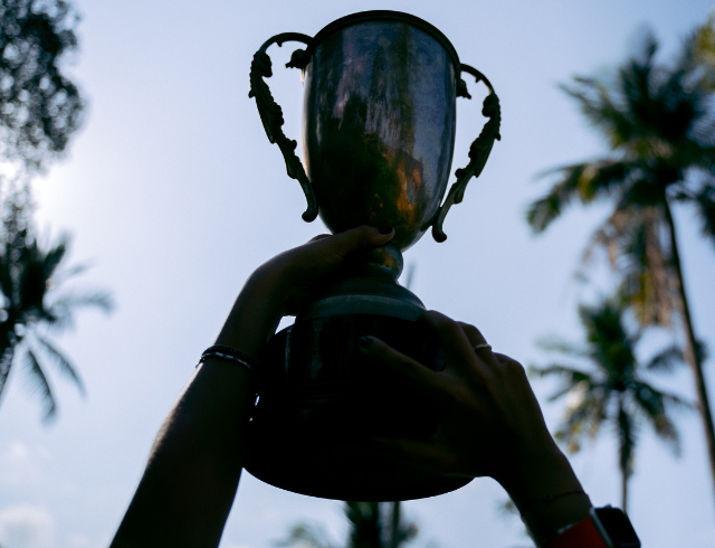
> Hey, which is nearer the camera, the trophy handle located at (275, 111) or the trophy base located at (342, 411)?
the trophy base
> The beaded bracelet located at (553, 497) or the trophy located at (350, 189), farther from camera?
the trophy
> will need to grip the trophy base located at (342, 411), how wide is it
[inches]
approximately 6.7 in
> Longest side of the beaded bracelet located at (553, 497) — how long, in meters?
approximately 0.048 m
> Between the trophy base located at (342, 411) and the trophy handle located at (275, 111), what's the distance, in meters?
approximately 0.343 m
